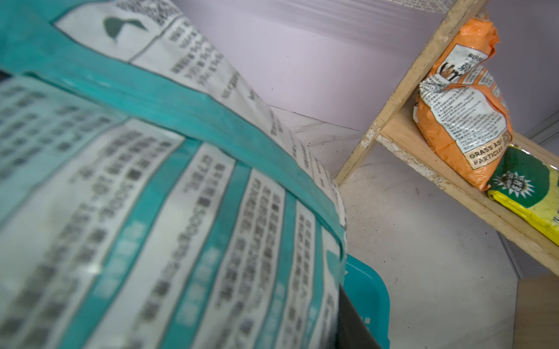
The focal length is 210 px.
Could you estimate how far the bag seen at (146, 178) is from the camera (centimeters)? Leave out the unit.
5.5
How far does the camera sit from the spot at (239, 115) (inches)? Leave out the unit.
3.1
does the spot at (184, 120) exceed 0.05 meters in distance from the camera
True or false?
True.
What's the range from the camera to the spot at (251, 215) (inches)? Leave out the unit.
2.7
